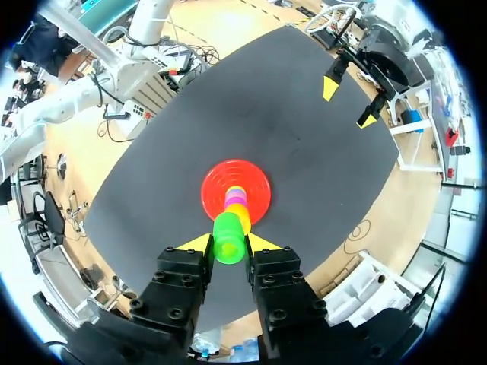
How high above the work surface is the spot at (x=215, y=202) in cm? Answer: 2.2
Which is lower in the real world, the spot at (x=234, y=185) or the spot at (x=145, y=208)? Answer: spot at (x=145, y=208)
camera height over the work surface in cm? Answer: 39.9
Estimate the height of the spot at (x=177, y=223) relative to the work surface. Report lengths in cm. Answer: 0.0
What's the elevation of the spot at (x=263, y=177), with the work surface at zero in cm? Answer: 2.1
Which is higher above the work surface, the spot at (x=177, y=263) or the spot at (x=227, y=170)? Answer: spot at (x=177, y=263)
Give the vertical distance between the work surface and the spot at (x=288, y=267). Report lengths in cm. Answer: 32.4
